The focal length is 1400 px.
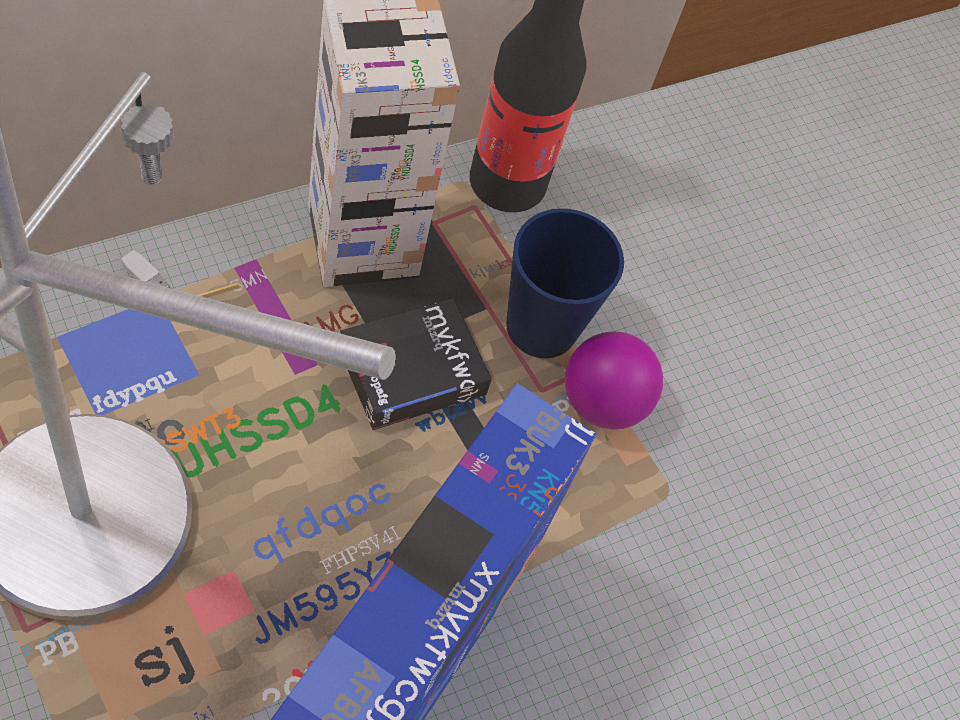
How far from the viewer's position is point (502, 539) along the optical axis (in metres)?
0.71

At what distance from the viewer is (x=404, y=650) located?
677mm

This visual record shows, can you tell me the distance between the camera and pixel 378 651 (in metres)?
0.68

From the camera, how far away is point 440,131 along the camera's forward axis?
0.85 metres

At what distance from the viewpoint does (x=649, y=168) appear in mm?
1083

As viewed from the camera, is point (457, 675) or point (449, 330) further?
point (449, 330)

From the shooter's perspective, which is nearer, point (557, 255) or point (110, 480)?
point (110, 480)

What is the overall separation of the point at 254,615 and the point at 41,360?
0.25 meters

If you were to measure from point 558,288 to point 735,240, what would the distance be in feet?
0.52

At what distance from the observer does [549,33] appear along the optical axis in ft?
2.93

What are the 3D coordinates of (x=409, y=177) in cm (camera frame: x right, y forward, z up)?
(-4.5, 88.9, 11.6)

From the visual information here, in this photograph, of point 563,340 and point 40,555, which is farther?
point 563,340

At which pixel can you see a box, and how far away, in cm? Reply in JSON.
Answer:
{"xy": [422, 364], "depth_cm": 94.2}

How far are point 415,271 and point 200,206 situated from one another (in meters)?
0.71

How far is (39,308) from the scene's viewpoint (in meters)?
0.65

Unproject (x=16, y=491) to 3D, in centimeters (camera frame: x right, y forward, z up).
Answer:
(-28.8, 86.8, -8.2)

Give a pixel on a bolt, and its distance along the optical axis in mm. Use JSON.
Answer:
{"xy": [148, 137], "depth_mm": 655}

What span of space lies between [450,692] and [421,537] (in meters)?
0.20

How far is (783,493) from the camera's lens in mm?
965
